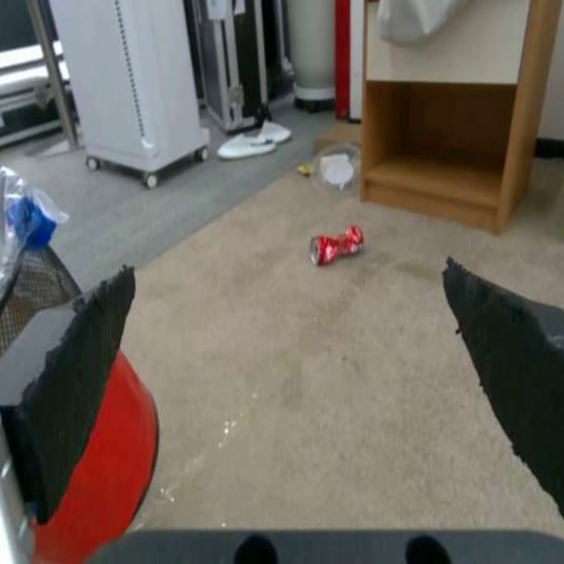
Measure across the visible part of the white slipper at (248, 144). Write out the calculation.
Physical size ≈ 24.7 cm
Opposite edges: (218, 150), (272, 141)
Size in the image = √((272 − 218)² + (150 − 141)²) = 55 px
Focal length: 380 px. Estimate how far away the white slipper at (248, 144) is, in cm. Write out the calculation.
Depth = focal length × physical size ÷ size in the image = 380 × 24.7 ÷ 55 = 170.7 cm
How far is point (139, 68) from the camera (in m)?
1.415
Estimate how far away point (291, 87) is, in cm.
239.9
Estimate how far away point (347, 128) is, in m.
1.590
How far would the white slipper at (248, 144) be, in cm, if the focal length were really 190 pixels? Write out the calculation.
Depth = focal length × physical size ÷ size in the image = 190 × 24.7 ÷ 55 = 85.3 cm
